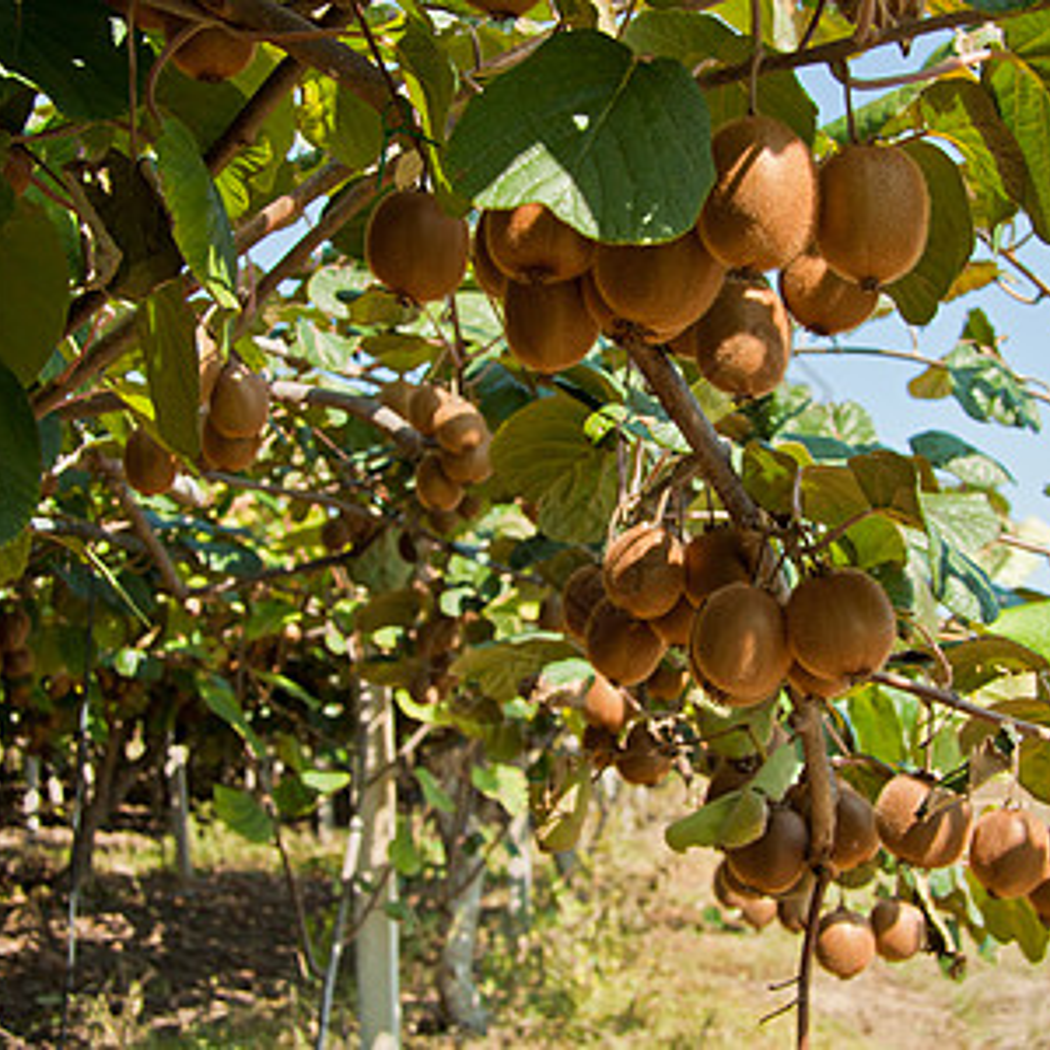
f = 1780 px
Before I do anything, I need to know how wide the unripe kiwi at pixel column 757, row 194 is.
~0.045 meters

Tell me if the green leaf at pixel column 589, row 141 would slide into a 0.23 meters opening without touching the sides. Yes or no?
yes

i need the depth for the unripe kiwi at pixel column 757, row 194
~0.752 meters

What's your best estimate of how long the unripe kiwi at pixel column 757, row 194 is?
~0.066 meters

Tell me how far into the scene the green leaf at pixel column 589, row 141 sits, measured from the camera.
~0.713 meters

